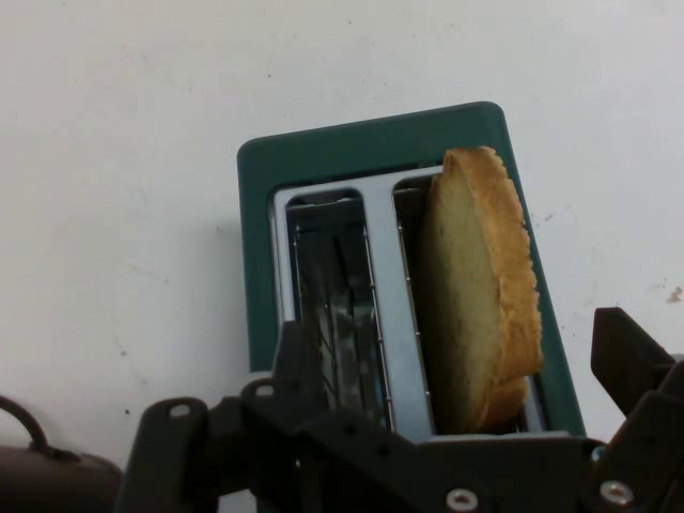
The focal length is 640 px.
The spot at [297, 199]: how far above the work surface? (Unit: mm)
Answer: 158
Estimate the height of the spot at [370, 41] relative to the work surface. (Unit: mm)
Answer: 0
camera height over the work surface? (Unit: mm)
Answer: 405
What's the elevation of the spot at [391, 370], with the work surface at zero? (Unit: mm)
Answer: 157
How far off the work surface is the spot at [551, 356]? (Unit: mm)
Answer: 155
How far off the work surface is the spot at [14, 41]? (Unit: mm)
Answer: 0
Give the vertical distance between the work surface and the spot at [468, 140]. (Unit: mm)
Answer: 162
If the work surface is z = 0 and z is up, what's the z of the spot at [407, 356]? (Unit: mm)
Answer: 157
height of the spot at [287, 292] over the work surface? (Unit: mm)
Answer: 154
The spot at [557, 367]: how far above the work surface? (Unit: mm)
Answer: 154
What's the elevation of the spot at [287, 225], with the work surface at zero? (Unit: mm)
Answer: 154
